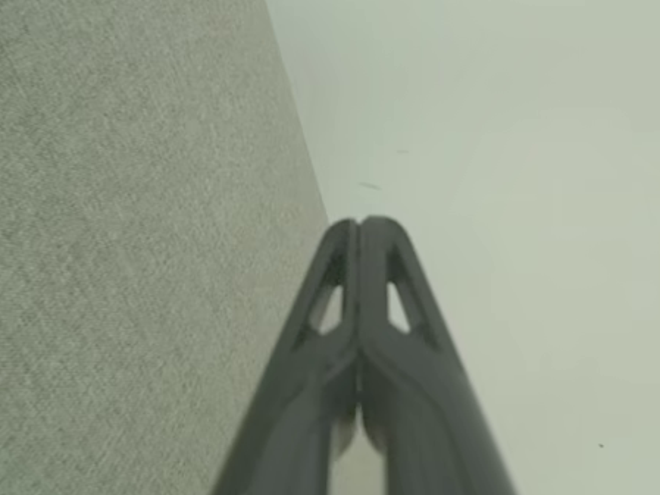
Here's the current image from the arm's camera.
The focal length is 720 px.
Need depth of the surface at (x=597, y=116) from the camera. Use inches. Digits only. 19.6
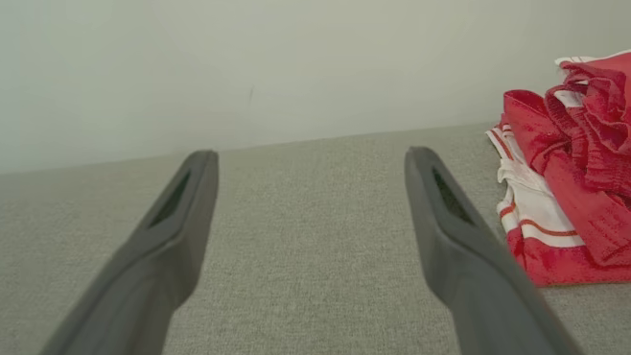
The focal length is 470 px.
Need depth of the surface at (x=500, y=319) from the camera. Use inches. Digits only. 2.8
